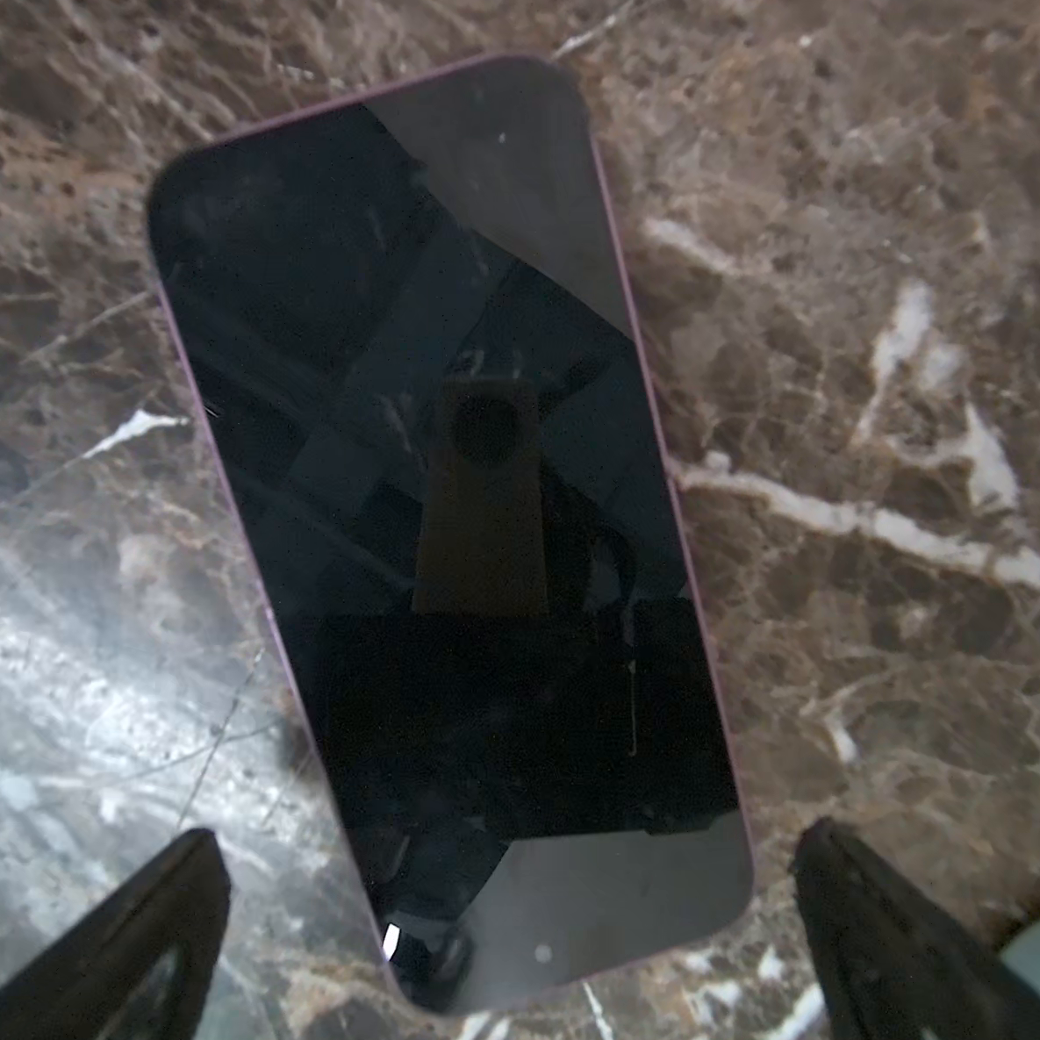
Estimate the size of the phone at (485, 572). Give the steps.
Actual span ≈ 14.6 cm
Edges: (343, 101), (605, 968)
Span in the image = √((605 − 343)² + (968 − 101)²) = 906 px
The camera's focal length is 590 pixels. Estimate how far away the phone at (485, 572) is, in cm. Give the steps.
Distance from the camera = focal length × actual span / span in the image = 590 × 14.6 / 906 = 9.5 cm
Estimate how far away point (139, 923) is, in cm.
7.4
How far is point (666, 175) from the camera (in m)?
0.098
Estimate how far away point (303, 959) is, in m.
0.119
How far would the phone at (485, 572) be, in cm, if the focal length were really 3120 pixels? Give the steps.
Distance from the camera = focal length × actual span / span in the image = 3120 × 14.6 / 906 = 50.3 cm
